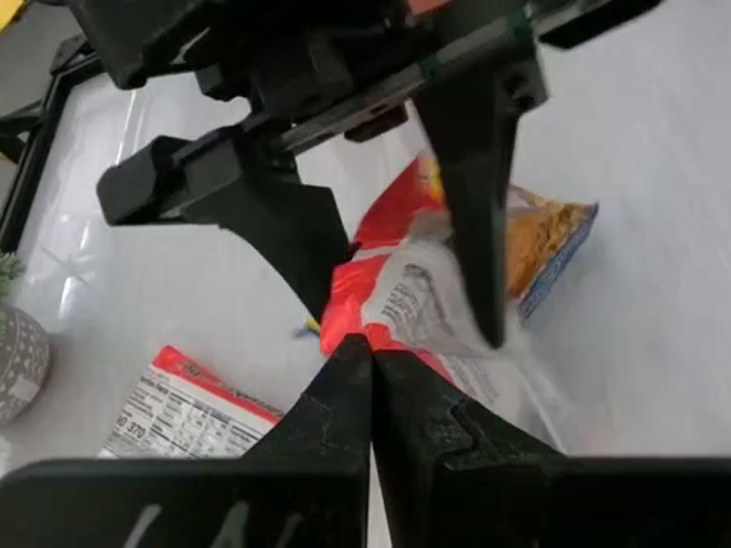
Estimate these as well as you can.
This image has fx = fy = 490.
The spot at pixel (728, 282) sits 23.6 cm from the camera.
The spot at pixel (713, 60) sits 29.7 cm from the camera.
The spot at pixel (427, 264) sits 13.5 cm from the camera.
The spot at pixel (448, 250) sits 14.0 cm from the camera.
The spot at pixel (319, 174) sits 35.8 cm from the camera.
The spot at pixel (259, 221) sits 15.1 cm from the camera.
